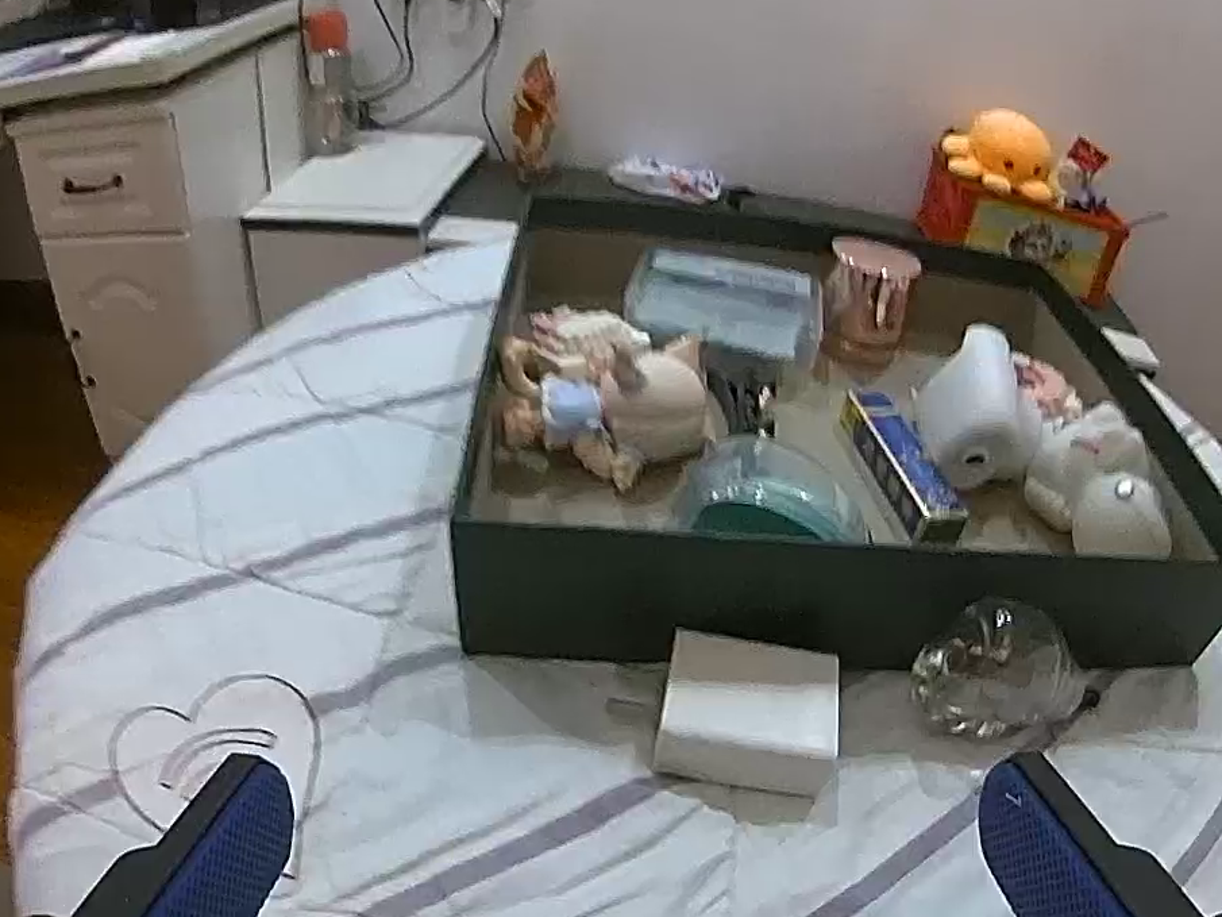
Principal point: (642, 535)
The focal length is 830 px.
What translation vector, in m, points from the camera to the rose-coloured metallic cup? Axes: x right, y down, z forward.

0.116, -0.105, 0.372

